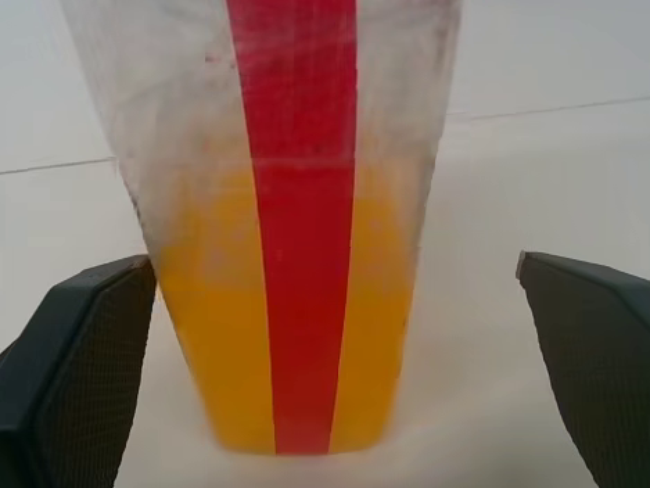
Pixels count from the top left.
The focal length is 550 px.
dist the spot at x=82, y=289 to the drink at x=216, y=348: 2.6 centimeters.
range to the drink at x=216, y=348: 9.1 centimeters.
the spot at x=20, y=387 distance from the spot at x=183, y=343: 3.6 centimeters.
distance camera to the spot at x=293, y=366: 9.3 centimeters.
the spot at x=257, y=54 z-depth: 6.5 centimeters.
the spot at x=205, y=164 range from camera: 7.2 centimeters.
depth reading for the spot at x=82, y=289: 7.3 centimeters.
